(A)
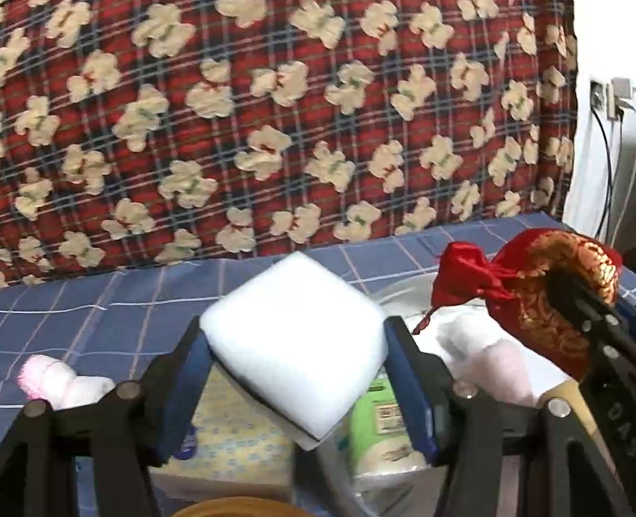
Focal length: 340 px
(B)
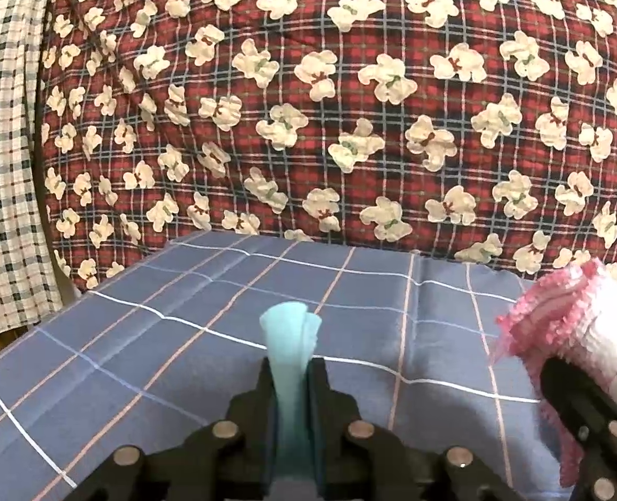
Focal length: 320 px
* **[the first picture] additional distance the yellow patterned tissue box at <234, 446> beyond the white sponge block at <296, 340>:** 0.070 metres.
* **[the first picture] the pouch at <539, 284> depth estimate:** 0.147 metres.
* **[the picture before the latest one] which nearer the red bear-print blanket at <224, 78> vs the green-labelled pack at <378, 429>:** The green-labelled pack.
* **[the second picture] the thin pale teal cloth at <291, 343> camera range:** 0.106 metres.
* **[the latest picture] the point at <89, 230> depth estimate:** 0.632 metres.
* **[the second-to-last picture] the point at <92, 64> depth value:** 0.301 metres.
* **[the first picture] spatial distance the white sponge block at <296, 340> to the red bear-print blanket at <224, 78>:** 0.373 metres.
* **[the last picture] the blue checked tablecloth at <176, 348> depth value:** 0.253 metres.
